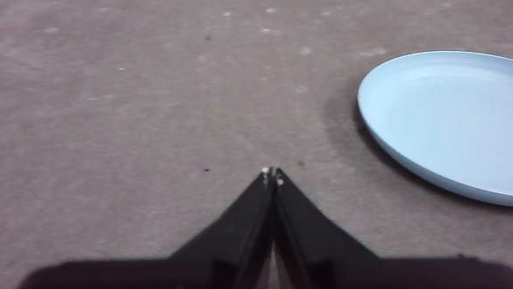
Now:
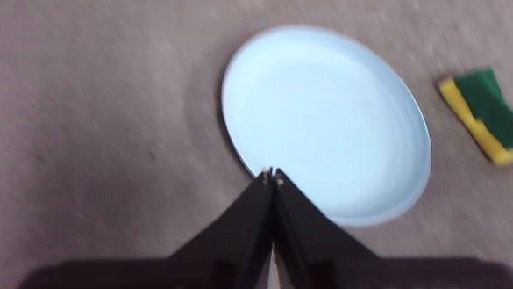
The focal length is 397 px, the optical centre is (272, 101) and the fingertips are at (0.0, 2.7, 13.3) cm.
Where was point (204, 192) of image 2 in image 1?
[358, 191]
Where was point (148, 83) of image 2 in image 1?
[290, 114]
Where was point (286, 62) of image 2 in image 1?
[419, 84]
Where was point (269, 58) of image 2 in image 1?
[400, 82]
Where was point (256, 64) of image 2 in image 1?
[388, 87]
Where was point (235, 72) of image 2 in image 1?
[366, 95]
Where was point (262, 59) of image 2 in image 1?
[393, 82]
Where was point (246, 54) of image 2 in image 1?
[373, 78]
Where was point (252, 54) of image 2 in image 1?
[381, 77]
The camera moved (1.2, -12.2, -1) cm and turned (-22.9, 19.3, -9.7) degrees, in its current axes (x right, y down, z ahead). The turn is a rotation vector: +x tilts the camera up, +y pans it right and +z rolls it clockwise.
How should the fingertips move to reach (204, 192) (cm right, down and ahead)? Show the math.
Same point in image 1: (358, 191)
Lens distortion: small
Without the rotation = (358, 191) rotated by (22.9, -19.3, 9.7) degrees = (219, 31)
Disparity in y = 31 − 192 = -161 px
Pixels from centre = 31 − 101 = -70 px
Depth = (focal length × move down − pixels from centre × move ahead) ÷ disparity = (397 × (-12.2) − (-70) × (-1)) ÷ (-161) = (-4843.4 − 70) ÷ (-161) = -4913.4 ÷ (-161) = 30.5 cm
Right of the camera = (x − centre x) × depth ÷ focal length = (204 − 272) × 30.5 ÷ 397 = -5.2 cm
Down from the camera = (y − centre y) × depth ÷ focal length = (192 − 101) × 30.5 ÷ 397 = 7.0 cm
From the fingertips = (right, down, depth) − fingertips = (-5.2, 7.0, 30.5) − (0.0, 2.7, 13.3) = (-5.2, 4.3, 17.2) cm
If I closed now, would that point be between the fingertips? no
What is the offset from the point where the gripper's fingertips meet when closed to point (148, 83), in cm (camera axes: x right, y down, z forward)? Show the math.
Same point in image 1: (290, 114)
Lens distortion: small
Without the rotation = (290, 114) rotated by (22.9, -19.3, 9.7) degrees = (160, -65)
Disparity in y = -65 − 83 = -148 px
Pixels from centre = -65 − 101 = -166 px
Depth = (focal length × move down − pixels from centre × move ahead) ÷ disparity = (397 × (-12.2) − (-166) × (-1)) ÷ (-148) = (-4843.4 − 166) ÷ (-148) = -5009.4 ÷ (-148) = 33.8 cm
Right of the camera = (x − centre x) × depth ÷ focal length = (148 − 272) × 33.8 ÷ 397 = -10.6 cm
Down from the camera = (y − centre y) × depth ÷ focal length = (83 − 101) × 33.8 ÷ 397 = -1.5 cm
From the fingertips = (right, down, depth) − fingertips = (-10.6, -1.5, 33.8) − (0.0, 2.7, 13.3) = (-10.6, -4.2, 20.5) cm
If I closed now, would that point be between the fingertips? no
